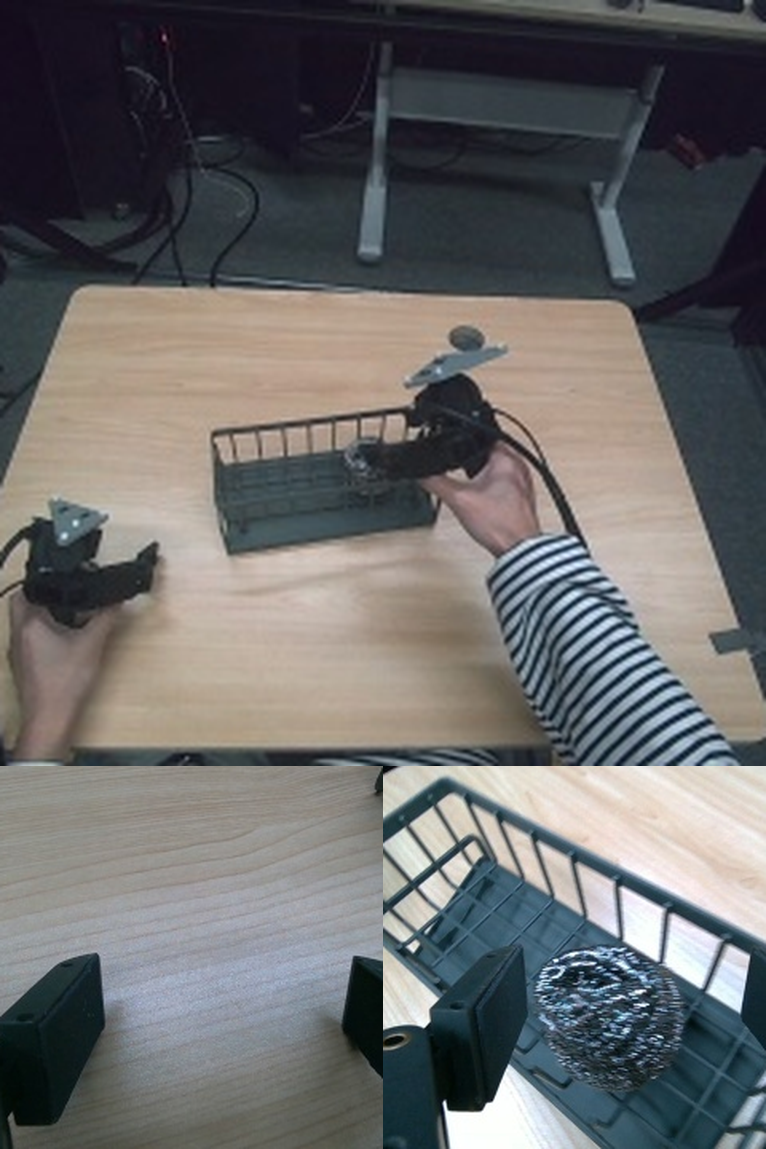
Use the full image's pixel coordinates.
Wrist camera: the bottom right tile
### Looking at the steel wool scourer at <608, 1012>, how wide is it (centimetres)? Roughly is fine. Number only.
5

